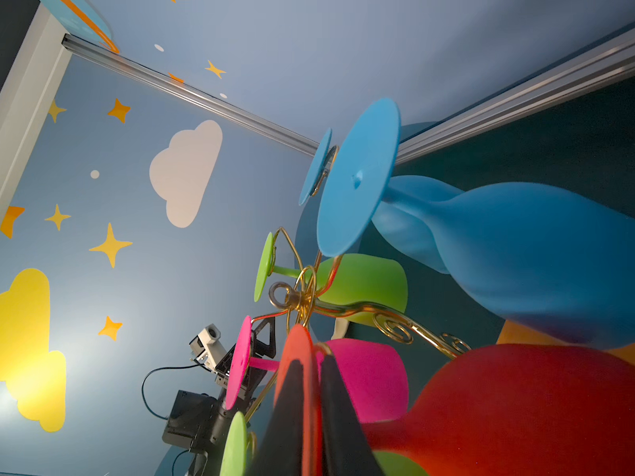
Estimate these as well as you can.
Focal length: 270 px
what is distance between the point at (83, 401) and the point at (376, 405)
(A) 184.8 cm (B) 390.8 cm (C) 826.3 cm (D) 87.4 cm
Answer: D
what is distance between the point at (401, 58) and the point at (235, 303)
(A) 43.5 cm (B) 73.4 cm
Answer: B
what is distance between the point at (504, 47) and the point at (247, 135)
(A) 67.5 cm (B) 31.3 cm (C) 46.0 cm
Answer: A
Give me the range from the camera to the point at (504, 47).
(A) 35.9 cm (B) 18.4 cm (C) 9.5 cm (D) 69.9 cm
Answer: A
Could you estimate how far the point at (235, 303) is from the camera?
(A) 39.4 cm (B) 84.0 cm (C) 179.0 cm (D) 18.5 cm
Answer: B
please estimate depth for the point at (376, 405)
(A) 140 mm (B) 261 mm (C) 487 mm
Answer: B
